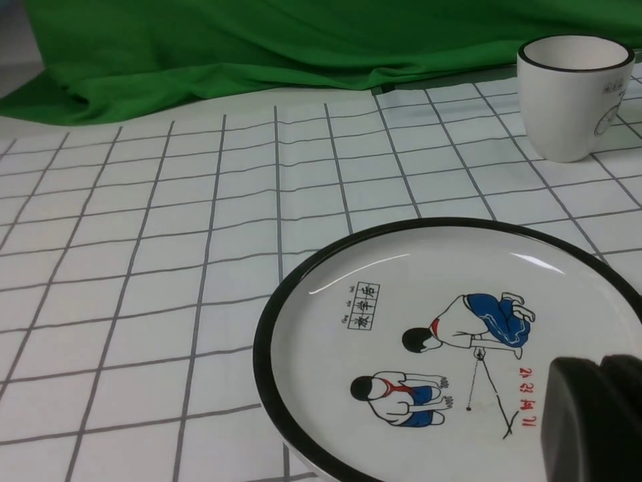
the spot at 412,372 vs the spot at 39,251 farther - The spot at 39,251.
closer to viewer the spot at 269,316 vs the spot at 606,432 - The spot at 606,432.
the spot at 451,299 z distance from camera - 32.5 centimetres.
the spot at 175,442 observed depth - 28.0 centimetres.
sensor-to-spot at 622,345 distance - 27.5 centimetres.
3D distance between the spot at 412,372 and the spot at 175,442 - 11.4 centimetres.
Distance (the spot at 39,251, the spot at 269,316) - 20.4 centimetres.
